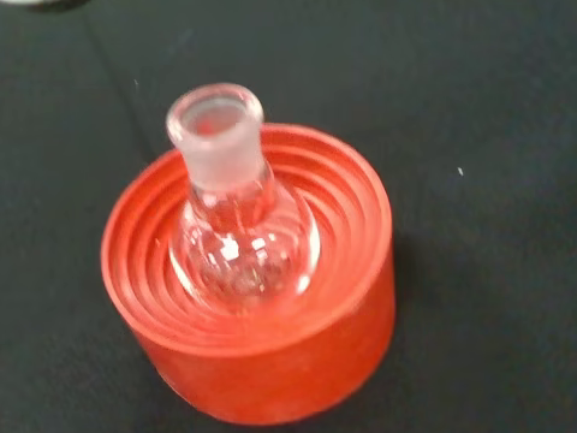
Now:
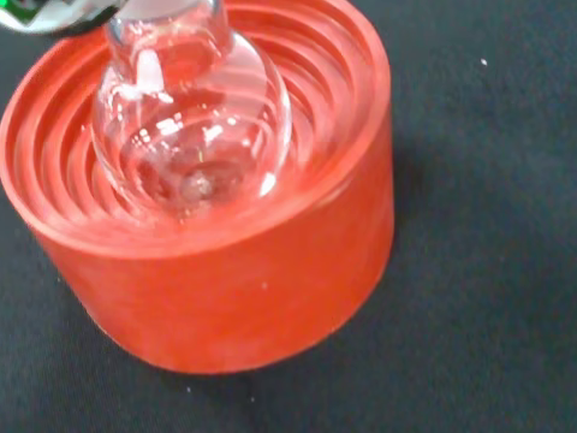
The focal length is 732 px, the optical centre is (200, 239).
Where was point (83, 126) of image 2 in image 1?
[158, 238]
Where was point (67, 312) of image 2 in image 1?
[146, 376]
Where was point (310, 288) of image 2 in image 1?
[337, 363]
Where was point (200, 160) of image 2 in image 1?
[253, 274]
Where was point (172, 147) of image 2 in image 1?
[232, 266]
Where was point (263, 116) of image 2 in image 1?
[299, 238]
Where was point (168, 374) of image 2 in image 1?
[230, 426]
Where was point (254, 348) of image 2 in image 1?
[295, 406]
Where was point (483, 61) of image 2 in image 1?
[460, 171]
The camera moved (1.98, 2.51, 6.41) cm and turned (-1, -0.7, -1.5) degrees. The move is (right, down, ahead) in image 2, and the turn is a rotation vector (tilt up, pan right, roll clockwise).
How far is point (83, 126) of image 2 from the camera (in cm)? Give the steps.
Match in image 1: (158, 238)
Lens distortion: small
Without the rotation = (158, 238) rotated by (1, 0.7, 1.5) degrees = (167, 224)
Shift in y = 224 − 126 = 98 px
Pixels from centre = 224 − 239 = -15 px
Depth = (focal length × move down − pixels from centre × move ahead) / shift = (732 × 2.51 − (-15) × 6.41) / 98 = (1837.32 − (-96.15)) / 98 = 1933.47 / 98 = 19.7 cm
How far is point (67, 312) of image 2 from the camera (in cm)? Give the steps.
Match in image 1: (146, 376)
Lens distortion: small
Without the rotation = (146, 376) rotated by (1, 0.7, 1.5) degrees = (152, 361)
Shift in x = 152 − 67 = 85 px
Pixels from centre = 152 − 200 = -48 px
Depth = (focal length × move right − pixels from centre × move ahead) / shift = (732 × 1.98 − (-48) × 6.41) / 85 = (1449.36 − (-307.68)) / 85 = 1757.04 / 85 = 20.7 cm
